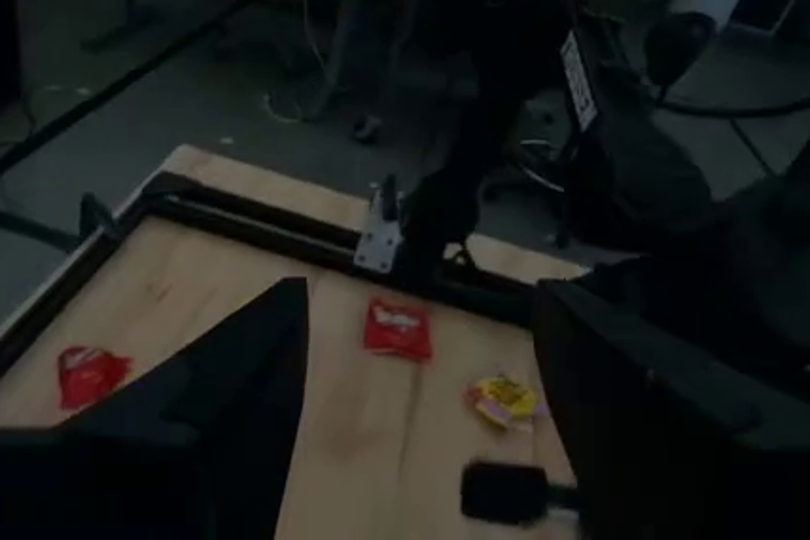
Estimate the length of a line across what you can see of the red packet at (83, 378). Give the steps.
Actual span ≈ 5.7 cm
Edge pixels: (59, 378), (123, 378)
Apparent span = 123 - 59 = 64 px
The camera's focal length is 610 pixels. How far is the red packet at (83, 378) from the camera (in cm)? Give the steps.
Distance = focal length * actual span / apparent span = 610 * 5.7 / 64 = 54.3 cm
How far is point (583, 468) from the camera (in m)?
0.09
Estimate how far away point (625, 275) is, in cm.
32.3
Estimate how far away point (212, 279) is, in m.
0.75
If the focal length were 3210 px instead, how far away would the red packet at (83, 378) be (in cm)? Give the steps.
Distance = focal length * actual span / apparent span = 3210 * 5.7 / 64 = 285.9 cm
